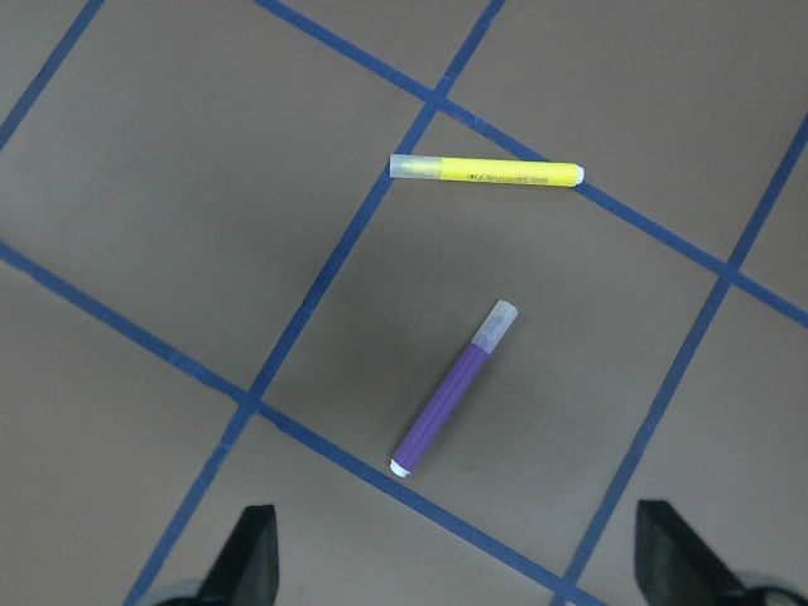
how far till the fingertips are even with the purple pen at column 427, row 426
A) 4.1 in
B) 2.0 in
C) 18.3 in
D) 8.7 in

D)

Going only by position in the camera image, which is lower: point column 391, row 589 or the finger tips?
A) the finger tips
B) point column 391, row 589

B)

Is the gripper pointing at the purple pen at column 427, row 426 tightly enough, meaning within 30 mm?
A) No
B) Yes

A)

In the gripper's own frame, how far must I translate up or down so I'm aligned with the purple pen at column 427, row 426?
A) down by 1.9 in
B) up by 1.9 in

A)

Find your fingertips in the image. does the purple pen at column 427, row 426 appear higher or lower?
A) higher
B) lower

A)

